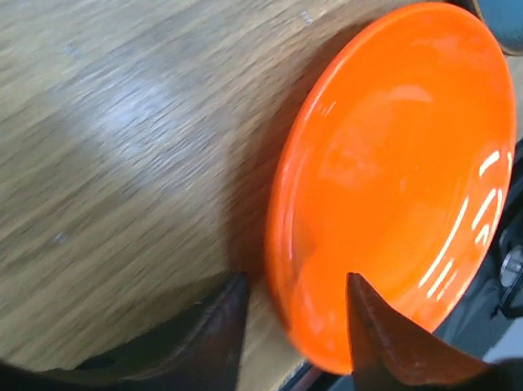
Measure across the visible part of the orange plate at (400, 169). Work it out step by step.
True size ≈ 14.3 cm
Opposite edges: (322, 368), (458, 6)
Size in pixels = √((458 − 322)² + (368 − 6)²) = 387 px
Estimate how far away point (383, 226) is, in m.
0.190
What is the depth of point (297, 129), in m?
0.130
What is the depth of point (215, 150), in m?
0.130
